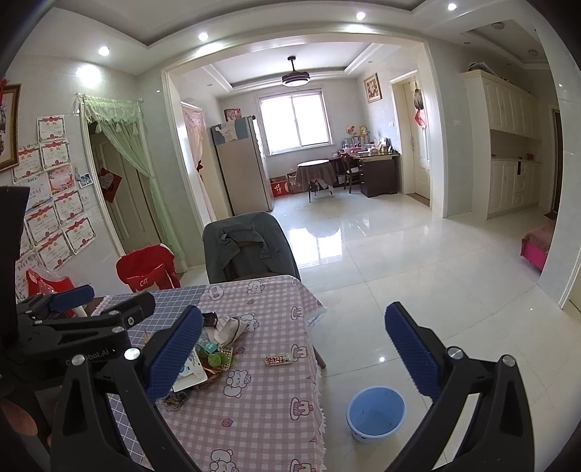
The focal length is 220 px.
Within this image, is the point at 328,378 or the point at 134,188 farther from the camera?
the point at 134,188

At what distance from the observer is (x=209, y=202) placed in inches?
106.25

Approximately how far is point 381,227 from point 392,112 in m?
2.307

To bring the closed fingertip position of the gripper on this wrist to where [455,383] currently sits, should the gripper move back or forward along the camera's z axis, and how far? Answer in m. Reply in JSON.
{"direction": "back", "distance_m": 0.076}

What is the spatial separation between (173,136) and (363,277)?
7.738 ft

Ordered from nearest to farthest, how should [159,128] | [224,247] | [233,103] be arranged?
[224,247], [159,128], [233,103]

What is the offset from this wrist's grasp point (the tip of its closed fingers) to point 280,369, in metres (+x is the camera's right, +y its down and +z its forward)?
(-0.027, 0.256, 0.329)

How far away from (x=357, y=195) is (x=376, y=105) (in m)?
2.007

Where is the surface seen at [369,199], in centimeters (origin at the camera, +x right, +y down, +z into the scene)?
(132.6, -75.2, 362.6)

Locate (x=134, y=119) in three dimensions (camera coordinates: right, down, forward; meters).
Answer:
(-1.647, -1.288, 1.626)

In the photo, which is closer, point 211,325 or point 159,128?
point 211,325

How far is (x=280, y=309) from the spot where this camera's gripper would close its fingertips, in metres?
0.548

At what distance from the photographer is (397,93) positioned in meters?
2.848

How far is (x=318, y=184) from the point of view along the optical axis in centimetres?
406.4

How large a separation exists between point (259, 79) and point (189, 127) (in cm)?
240.2

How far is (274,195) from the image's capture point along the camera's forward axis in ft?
15.611

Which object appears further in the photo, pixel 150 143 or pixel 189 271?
pixel 189 271

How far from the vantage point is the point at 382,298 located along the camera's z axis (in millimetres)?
1544

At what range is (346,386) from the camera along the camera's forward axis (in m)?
0.987

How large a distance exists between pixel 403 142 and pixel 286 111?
8.577 feet

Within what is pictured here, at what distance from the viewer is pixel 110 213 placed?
75.54 inches

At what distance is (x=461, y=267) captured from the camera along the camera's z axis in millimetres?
1584

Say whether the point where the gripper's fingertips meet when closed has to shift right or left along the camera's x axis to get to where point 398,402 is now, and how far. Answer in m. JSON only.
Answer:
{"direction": "right", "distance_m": 0.434}

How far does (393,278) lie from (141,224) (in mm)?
2664

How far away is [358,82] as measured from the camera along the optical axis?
4.035m

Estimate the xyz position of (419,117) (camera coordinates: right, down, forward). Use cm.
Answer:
(204.2, -201.8, 274.5)

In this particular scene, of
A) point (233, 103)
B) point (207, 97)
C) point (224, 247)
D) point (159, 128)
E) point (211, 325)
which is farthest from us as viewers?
point (233, 103)
